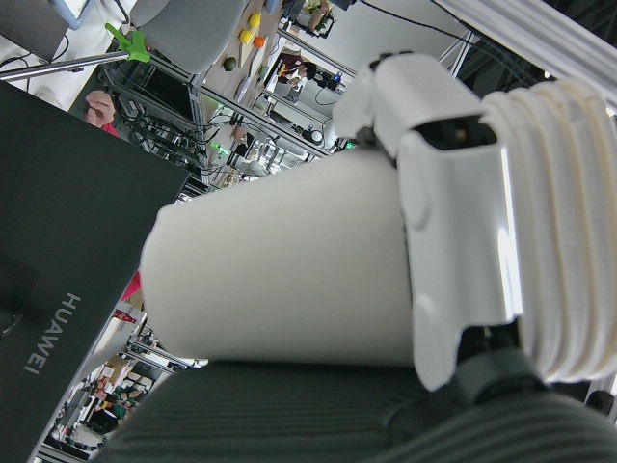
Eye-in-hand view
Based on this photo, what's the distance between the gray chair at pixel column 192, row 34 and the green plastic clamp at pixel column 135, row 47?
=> 64.4 centimetres
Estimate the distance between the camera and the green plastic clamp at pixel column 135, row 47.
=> 104.8 centimetres
